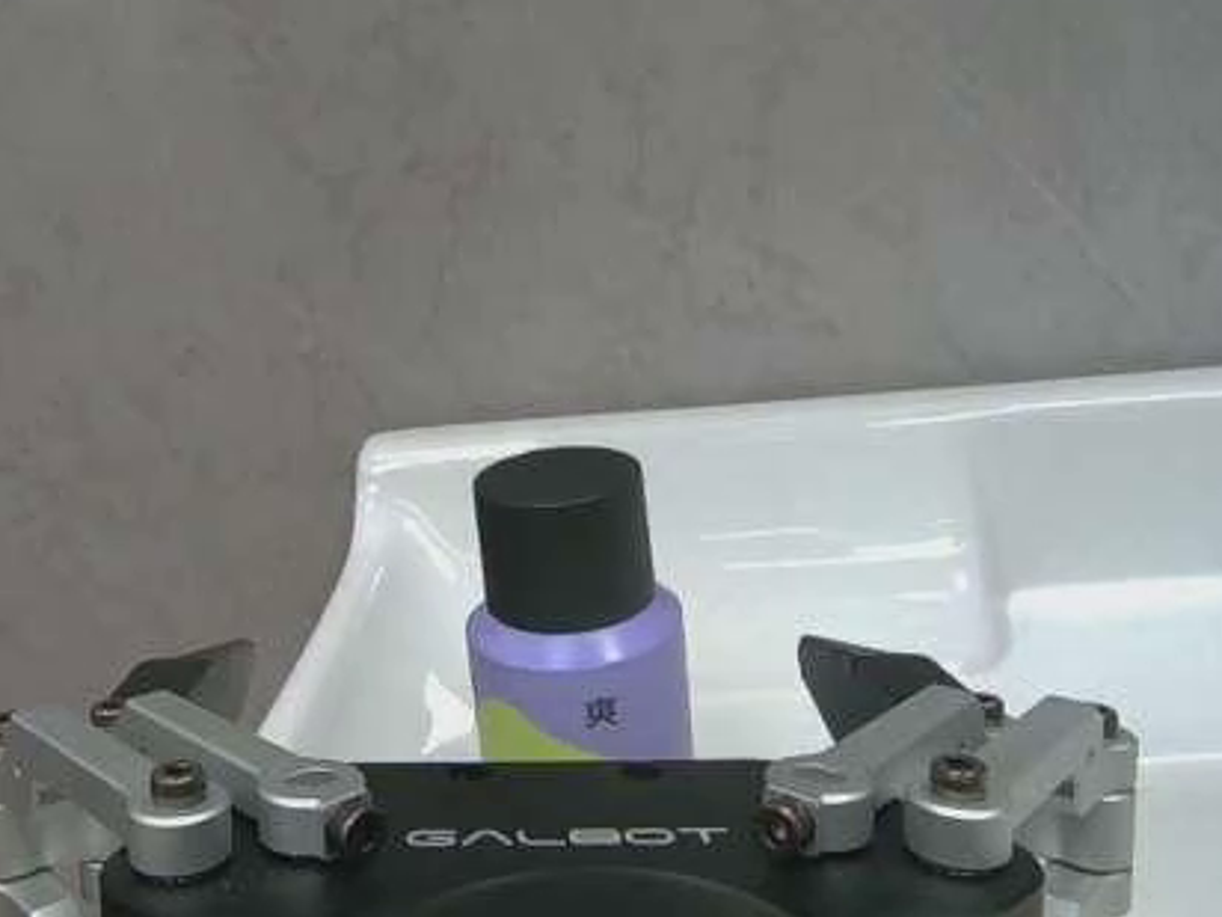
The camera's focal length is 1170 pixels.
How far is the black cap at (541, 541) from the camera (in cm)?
22.6
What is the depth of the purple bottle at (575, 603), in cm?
23.0
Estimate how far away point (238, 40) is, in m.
0.413
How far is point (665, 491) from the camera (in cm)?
40.9
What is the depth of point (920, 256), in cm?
40.5
